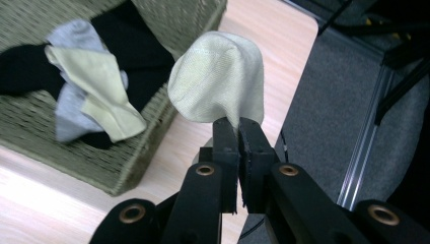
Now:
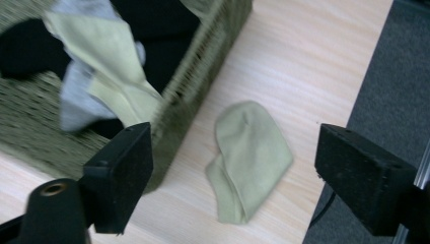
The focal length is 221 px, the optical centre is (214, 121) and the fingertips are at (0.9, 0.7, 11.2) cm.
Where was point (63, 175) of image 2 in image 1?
[80, 175]
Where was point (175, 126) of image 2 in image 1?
[155, 140]
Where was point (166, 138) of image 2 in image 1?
[148, 149]
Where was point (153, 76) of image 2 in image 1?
[134, 99]
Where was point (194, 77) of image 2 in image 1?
[170, 109]
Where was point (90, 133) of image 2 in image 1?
[79, 143]
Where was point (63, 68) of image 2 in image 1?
[57, 89]
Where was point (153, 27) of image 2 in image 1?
[135, 60]
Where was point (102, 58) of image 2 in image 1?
[95, 84]
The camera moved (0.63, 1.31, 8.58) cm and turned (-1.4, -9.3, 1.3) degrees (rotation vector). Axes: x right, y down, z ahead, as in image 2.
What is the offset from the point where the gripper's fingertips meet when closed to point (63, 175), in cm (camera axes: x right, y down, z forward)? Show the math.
In image 1: (80, 175)
Lens distortion: small
With the camera's turn undone = (80, 175) rotated by (1.4, 9.3, -1.3) degrees = (127, 168)
Parallax in x = 127 - 63 = 64 px
Pixels from centre = 127 - 214 = -87 px
Depth = (focal length × move right - pixels from centre × move ahead) / parallax = (221 × 0.63 - (-87) × 8.58) / 64 = (139.23 - (-746.46)) / 64 = 885.69 / 64 = 13.8 cm
Right of the camera = (x - centre x) × depth / focal length = (63 - 214) × 13.8 / 221 = -9.4 cm
Down from the camera = (y - centre y) × depth / focal length = (175 - 121) × 13.8 / 221 = 3.4 cm
From the fingertips = (right, down, depth) - fingertips = (-9.4, 3.4, 13.8) - (0.9, 0.7, 11.2) = (-10.3, 2.7, 2.6) cm
Would the fingertips close on that exact spot? no
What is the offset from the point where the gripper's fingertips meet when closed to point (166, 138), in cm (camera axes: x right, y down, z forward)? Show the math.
In image 1: (148, 149)
Lens distortion: small
With the camera's turn undone = (148, 149) rotated by (1.4, 9.3, -1.3) degrees = (186, 144)
Parallax in x = 186 - 166 = 20 px
Pixels from centre = 186 - 214 = -28 px
Depth = (focal length × move right - pixels from centre × move ahead) / parallax = (221 × 0.63 - (-28) × 8.58) / 20 = (139.23 - (-240.24)) / 20 = 379.47 / 20 = 19.0 cm
Right of the camera = (x - centre x) × depth / focal length = (166 - 214) × 19.0 / 221 = -4.1 cm
Down from the camera = (y - centre y) × depth / focal length = (138 - 121) × 19.0 / 221 = 1.5 cm
From the fingertips = (right, down, depth) - fingertips = (-4.1, 1.5, 19.0) - (0.9, 0.7, 11.2) = (-5.0, 0.8, 7.8) cm
Would the fingertips close on that exact spot? no
